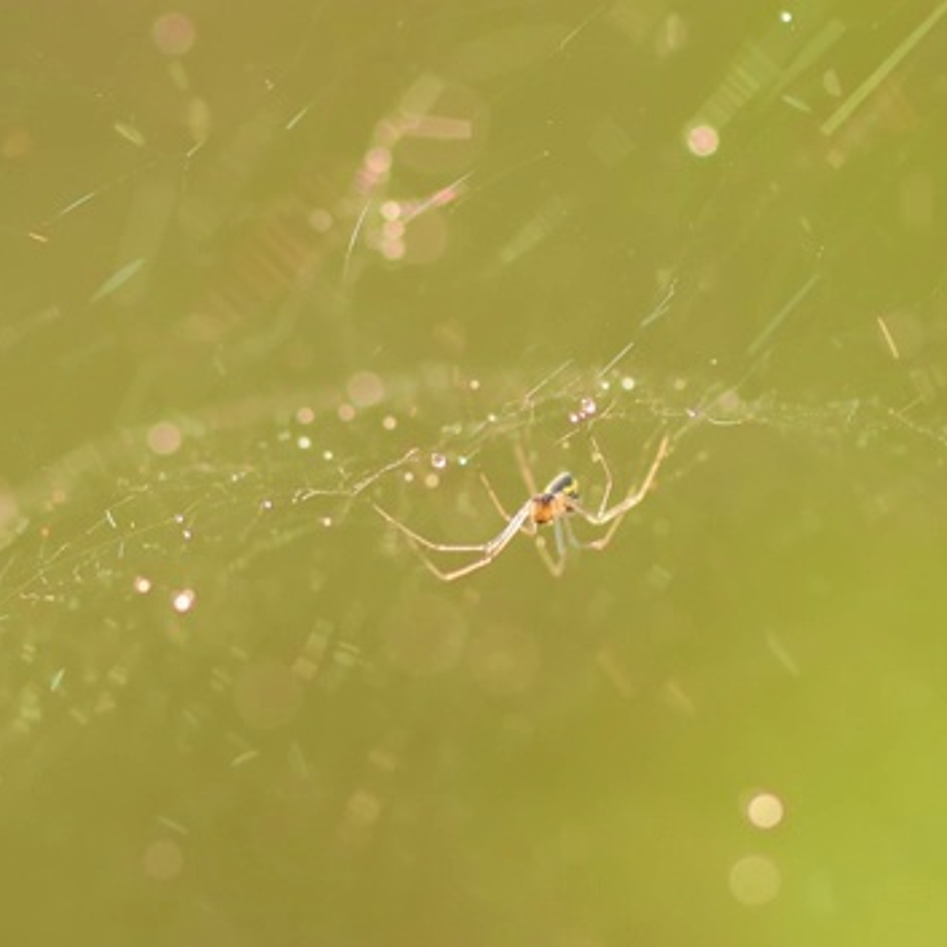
How far off is the spider from whoever took this picture?
(a) 12.5 cm
(b) 6.2 cm
(c) 25.2 cm
Answer: a
